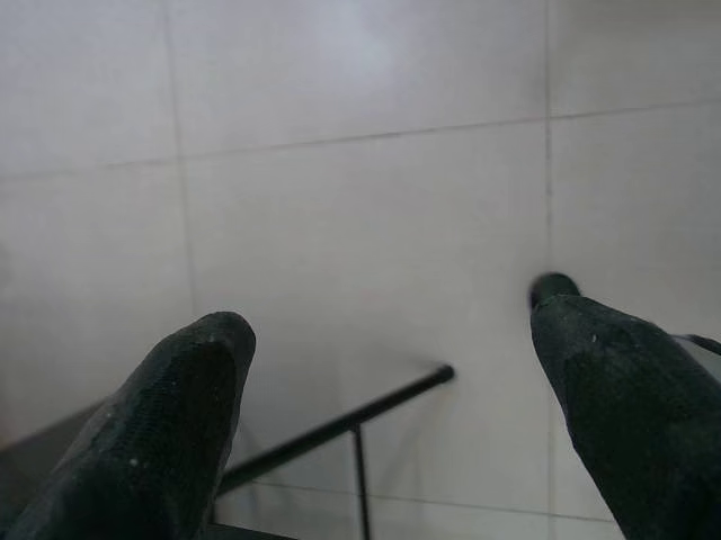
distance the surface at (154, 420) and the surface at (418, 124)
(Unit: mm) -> Estimated: 621 mm.
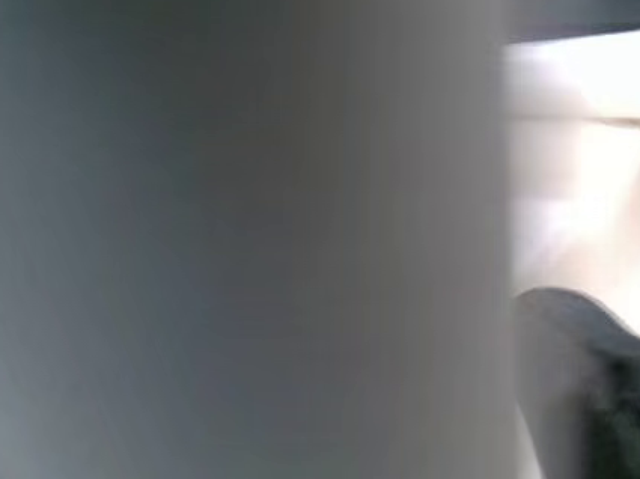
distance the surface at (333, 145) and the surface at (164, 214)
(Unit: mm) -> Estimated: 13 mm.
